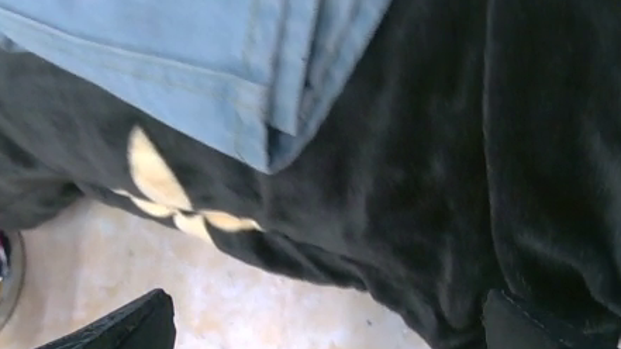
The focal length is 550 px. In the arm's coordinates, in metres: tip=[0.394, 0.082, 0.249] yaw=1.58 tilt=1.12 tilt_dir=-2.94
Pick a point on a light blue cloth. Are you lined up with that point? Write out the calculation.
Light blue cloth: pixel (223, 6)
Going straight down, the gripper lands at: (442, 321)
Error right in the image ≈ -0.050 m
Error up in the image ≈ 0.108 m
Image right, in the arm's axes = (cos(yaw), sin(yaw)) = (cos(1.58), sin(1.58)) = (-0.009, 1.000)
Image up, in the arm's axes = (-sin(yaw), cos(yaw)) = (-1.000, -0.009)
Move = error right × image right + error up × image up = -0.050 × (-0.009, 1.000) + 0.108 × (-1.000, -0.009) = (-0.108, -0.051) m
Target = tip + move = (0.394, 0.082) + (-0.108, -0.051) = (0.286, 0.031) m
Length of the move = √((-0.108)² + (-0.051)²) = 0.119 m
Lined up (within 0.02 m)? 0.119 ≥ 0.02, so no
